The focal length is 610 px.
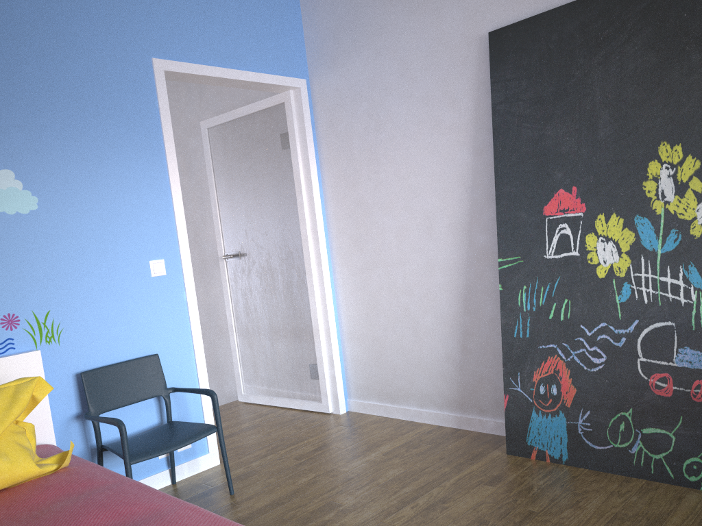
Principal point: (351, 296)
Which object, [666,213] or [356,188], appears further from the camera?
[356,188]

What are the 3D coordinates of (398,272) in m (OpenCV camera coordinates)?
(0.28, -0.14, 3.53)

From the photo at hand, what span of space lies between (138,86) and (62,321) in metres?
1.20

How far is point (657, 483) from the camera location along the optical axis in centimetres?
244

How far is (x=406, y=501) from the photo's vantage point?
101 inches

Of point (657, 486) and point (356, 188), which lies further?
point (356, 188)

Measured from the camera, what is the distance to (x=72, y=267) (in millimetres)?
2742

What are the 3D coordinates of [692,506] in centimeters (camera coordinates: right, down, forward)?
(125, 77, 223)

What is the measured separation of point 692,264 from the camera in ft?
7.63

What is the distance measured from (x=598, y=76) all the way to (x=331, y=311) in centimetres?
205

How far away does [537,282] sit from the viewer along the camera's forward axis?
2.77 metres

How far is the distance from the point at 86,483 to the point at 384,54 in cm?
262

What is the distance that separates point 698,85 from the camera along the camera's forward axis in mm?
2278

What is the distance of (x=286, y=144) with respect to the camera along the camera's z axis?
3.85m

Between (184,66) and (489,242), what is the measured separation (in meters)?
1.82

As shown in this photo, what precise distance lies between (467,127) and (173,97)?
2.80 meters

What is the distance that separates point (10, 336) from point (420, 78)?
7.66ft

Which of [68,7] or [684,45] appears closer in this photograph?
[684,45]

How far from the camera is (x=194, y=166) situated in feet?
15.8

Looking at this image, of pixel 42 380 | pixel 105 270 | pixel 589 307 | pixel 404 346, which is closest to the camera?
pixel 42 380

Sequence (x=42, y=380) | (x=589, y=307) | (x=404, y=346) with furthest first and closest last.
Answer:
(x=404, y=346)
(x=589, y=307)
(x=42, y=380)

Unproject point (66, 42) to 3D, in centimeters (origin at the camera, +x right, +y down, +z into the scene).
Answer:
(-128, -115, 274)

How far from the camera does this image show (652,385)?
2448mm
